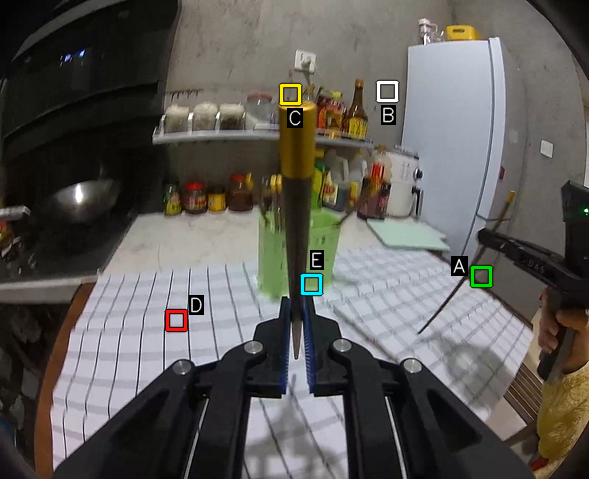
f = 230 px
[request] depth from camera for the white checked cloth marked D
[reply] 31.1 cm
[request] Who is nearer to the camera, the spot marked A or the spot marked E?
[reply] The spot marked E
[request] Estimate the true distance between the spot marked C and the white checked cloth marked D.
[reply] 74.9 cm
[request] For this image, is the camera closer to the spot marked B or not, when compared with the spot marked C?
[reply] No
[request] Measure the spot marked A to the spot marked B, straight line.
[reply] 102.0 cm
